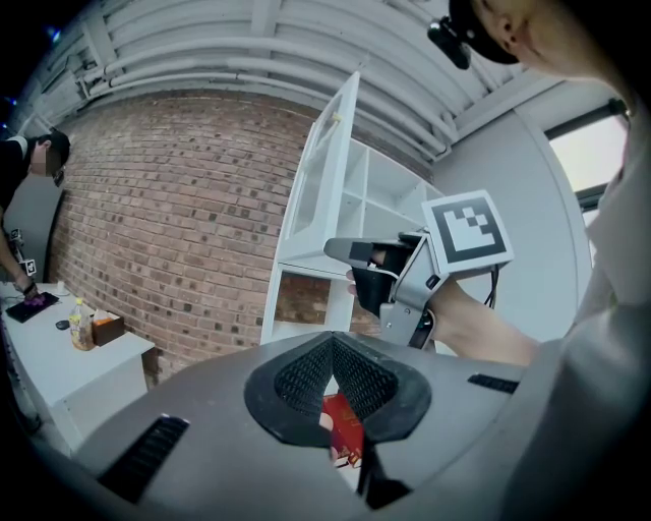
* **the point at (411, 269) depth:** 0.11 m
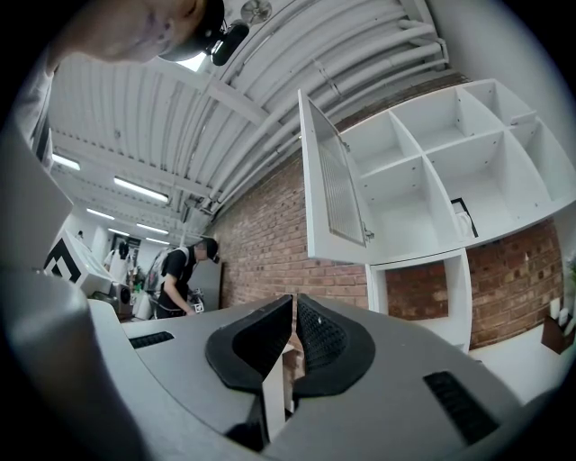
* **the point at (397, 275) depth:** 0.53 m
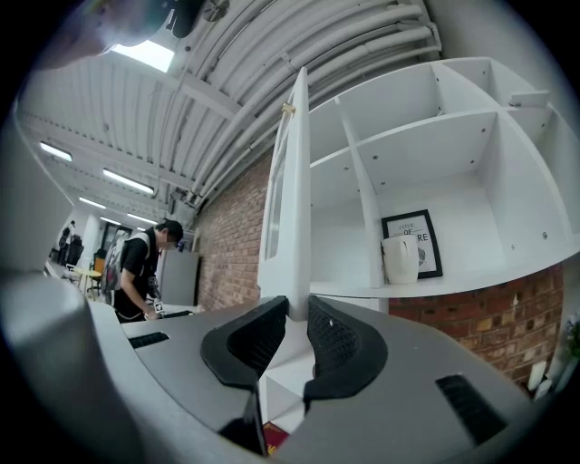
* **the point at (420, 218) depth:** 0.33 m
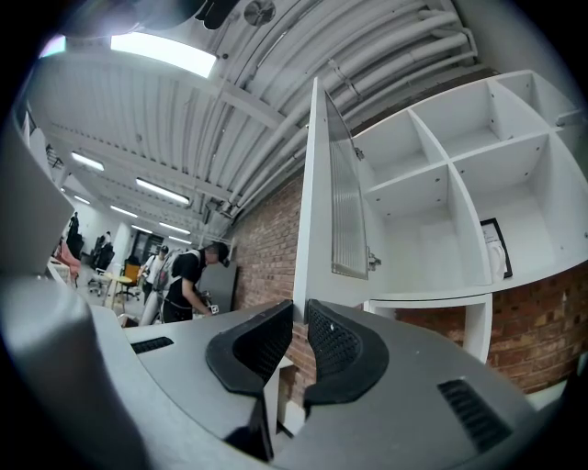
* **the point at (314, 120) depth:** 0.18 m
